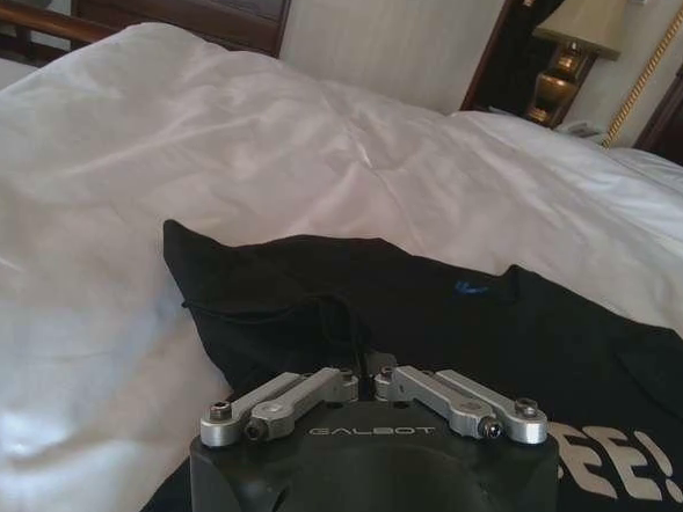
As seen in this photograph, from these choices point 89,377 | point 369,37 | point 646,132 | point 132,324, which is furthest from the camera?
point 369,37

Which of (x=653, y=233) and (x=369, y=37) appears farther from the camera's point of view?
(x=369, y=37)

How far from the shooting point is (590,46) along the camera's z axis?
7.359ft

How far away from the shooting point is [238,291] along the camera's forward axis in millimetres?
286

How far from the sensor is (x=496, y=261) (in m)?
0.526

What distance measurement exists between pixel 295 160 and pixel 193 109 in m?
0.210

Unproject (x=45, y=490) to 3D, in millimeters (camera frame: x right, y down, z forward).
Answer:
(-121, 96, 183)

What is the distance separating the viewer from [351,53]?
3.324 metres

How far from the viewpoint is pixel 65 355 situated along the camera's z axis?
0.733ft

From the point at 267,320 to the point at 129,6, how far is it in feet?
9.475

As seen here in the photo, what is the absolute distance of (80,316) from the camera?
24.2 cm

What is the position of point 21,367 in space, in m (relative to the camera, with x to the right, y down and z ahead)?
(-0.147, 0.052, 0.206)

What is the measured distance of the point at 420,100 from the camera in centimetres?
359.7

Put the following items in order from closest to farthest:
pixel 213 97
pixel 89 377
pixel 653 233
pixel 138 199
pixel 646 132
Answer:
1. pixel 89 377
2. pixel 138 199
3. pixel 213 97
4. pixel 653 233
5. pixel 646 132

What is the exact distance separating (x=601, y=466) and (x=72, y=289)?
339mm

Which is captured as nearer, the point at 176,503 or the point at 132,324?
the point at 176,503

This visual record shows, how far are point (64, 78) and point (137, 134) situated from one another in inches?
6.73

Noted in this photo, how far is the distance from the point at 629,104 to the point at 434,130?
1.614m

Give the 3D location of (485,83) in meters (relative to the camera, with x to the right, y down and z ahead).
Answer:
(1.097, -1.315, 3.498)

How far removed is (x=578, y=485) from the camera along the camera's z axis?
0.890 ft

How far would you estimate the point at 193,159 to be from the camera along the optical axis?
0.496 metres

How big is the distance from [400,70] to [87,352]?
11.758ft

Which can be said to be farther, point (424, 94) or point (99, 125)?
point (424, 94)
